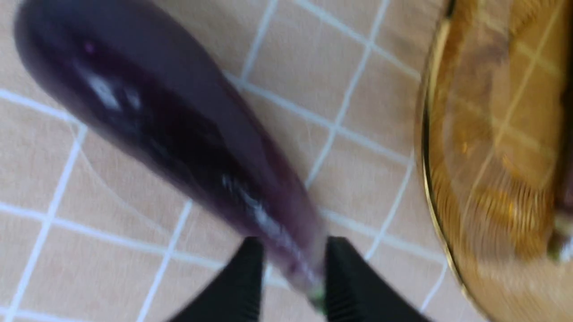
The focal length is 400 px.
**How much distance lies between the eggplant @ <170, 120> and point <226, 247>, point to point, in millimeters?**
~74 mm

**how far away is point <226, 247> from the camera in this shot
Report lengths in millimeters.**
Estimated at 182 mm.

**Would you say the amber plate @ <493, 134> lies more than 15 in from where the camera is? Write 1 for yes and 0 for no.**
0

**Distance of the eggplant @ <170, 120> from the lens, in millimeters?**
Maybe 129 mm.

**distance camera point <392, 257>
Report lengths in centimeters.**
It's about 21.5 cm away.

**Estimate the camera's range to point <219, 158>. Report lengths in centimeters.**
13.8 cm.

